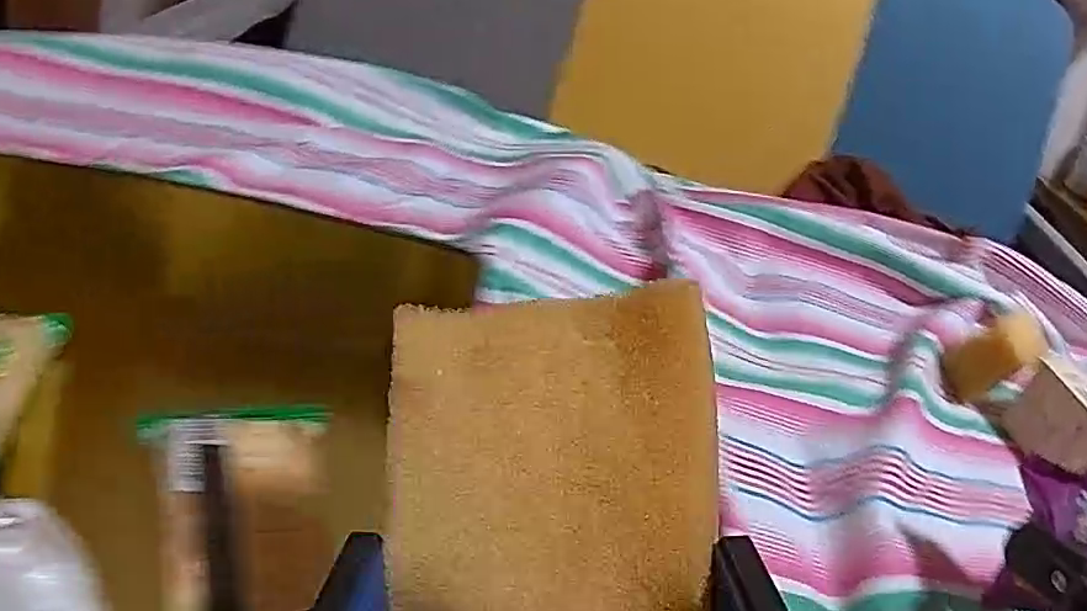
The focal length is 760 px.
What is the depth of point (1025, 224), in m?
1.01
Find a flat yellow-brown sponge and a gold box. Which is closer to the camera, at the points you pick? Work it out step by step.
Flat yellow-brown sponge: pixel (551, 489), depth ~ 12.9 cm
Gold box: pixel (207, 255), depth ~ 27.9 cm
Compare the depths: 12.9 < 27.9
Answer: flat yellow-brown sponge
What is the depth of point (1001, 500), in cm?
33.2
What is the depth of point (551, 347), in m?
0.14
